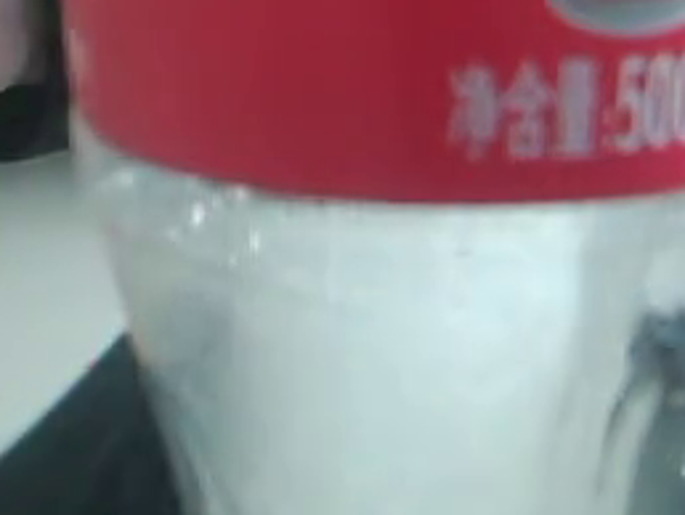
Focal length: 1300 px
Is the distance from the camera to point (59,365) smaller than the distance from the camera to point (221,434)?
no

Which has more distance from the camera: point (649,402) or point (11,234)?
point (11,234)

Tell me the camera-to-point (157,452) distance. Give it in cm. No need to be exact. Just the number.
9

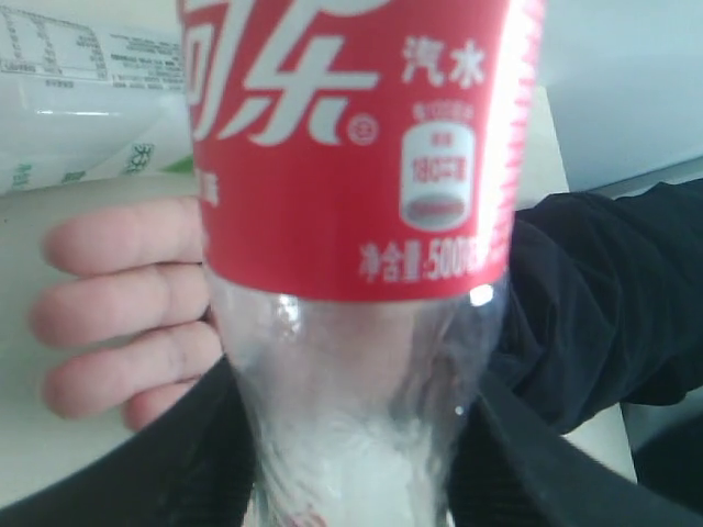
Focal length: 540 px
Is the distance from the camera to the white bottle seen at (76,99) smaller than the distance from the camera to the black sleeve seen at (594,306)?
yes

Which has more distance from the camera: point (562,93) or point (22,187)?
point (562,93)

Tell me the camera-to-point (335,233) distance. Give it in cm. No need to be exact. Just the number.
6

